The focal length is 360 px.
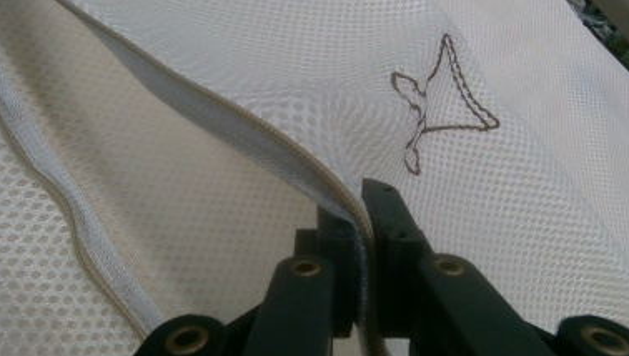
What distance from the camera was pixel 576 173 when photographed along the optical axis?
24.7 centimetres

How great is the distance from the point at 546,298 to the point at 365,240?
6.14 inches

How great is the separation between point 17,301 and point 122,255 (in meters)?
0.032

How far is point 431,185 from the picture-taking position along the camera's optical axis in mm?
186

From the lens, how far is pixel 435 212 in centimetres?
18.2

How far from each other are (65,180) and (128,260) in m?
0.038

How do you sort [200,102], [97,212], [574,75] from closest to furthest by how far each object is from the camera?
[200,102] → [97,212] → [574,75]

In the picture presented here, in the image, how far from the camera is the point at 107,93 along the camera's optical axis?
0.501 feet

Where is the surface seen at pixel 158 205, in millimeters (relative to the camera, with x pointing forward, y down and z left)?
(143, 11, 61)

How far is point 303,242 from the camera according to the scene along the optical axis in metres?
0.082

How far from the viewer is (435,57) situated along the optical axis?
21.6 cm

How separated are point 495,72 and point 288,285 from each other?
25.8 cm

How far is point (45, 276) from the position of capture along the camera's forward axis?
121mm

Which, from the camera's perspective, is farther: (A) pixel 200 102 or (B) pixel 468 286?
(A) pixel 200 102

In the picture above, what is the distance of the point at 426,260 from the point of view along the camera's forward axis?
7.1 cm

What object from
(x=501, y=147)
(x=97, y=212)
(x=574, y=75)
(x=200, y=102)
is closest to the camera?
(x=200, y=102)

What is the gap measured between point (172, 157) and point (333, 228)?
0.097m

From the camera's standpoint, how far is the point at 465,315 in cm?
5.5

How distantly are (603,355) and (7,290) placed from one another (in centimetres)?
15.4

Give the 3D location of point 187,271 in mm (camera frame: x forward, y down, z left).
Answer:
(136, 35, 48)

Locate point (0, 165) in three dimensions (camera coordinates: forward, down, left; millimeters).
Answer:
(129, -4, 111)

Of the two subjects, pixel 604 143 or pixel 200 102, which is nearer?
pixel 200 102

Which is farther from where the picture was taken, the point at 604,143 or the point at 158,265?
the point at 604,143
